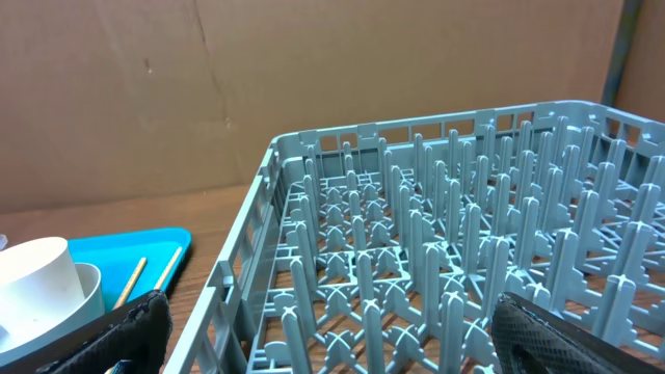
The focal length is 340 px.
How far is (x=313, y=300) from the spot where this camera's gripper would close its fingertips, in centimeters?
25.5

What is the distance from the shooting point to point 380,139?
524 millimetres

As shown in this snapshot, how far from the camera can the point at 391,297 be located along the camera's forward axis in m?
0.30

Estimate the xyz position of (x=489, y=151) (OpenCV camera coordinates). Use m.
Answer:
(0.240, -0.052, 0.504)

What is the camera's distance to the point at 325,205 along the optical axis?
0.50 m

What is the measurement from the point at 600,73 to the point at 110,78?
32.21 inches

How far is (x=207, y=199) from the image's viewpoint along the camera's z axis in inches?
23.61

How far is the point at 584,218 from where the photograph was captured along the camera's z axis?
31.6 centimetres

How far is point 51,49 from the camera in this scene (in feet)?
1.72

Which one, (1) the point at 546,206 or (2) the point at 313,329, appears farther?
(1) the point at 546,206

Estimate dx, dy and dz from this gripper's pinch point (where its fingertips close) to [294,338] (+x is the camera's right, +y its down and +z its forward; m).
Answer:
(-0.023, 0.066, 0.128)

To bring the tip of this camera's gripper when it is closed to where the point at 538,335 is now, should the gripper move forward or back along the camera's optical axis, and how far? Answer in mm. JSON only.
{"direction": "back", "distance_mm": 21}

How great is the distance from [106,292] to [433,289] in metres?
0.37

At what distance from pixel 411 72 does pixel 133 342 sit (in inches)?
22.05

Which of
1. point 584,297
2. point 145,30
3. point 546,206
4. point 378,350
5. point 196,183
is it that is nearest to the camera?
point 378,350

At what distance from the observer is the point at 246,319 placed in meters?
0.28

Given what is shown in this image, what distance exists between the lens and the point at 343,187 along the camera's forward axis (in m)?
0.54

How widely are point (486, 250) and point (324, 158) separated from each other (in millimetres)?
291

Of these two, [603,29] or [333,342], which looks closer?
[333,342]

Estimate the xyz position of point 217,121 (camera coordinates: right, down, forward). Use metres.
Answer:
(-0.194, -0.112, 0.586)

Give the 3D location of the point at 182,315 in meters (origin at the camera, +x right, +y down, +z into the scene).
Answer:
(-0.153, 0.135, 0.349)

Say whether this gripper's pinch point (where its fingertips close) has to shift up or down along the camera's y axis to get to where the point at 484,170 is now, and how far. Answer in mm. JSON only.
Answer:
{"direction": "up", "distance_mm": 53}

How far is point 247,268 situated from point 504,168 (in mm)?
377

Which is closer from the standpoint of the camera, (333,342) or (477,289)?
(333,342)

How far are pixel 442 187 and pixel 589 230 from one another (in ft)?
0.49

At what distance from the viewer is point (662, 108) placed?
0.51m

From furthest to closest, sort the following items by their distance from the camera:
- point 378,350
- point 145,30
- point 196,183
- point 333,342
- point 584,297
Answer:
point 196,183
point 145,30
point 584,297
point 333,342
point 378,350
